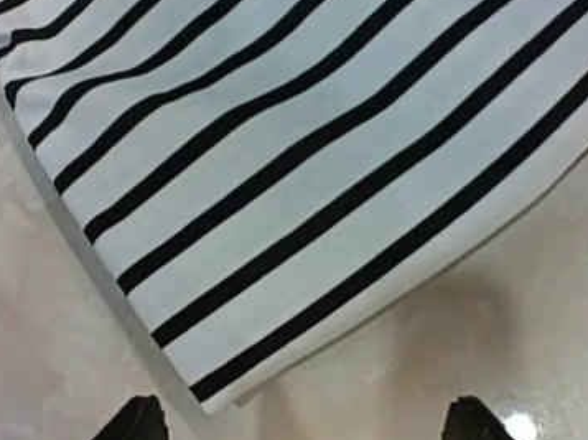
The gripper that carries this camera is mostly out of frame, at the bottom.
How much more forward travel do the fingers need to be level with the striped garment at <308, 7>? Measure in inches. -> approx. 4.2in
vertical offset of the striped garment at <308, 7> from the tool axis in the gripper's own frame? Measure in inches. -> 2.1in up
